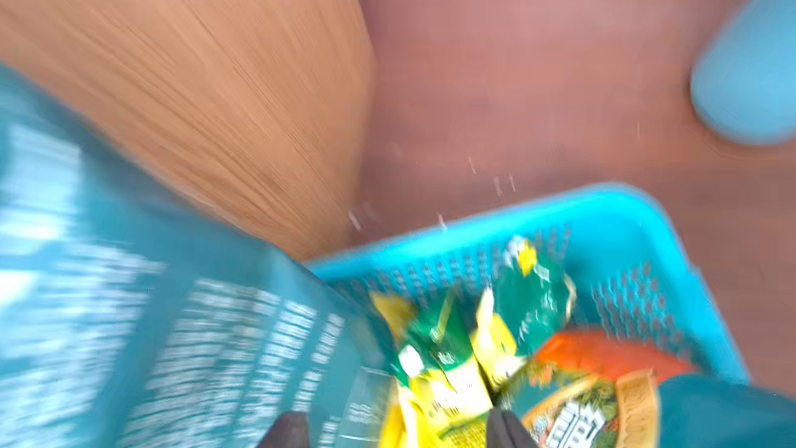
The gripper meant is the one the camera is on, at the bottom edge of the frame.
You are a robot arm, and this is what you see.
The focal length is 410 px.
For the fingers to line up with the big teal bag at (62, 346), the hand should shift 4.1 inches to the left.
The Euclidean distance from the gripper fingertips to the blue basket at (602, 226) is 9.7 inches.
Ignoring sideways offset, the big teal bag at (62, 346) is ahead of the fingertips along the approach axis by 1.4 inches.
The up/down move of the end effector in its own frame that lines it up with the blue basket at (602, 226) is 2.1 inches down.
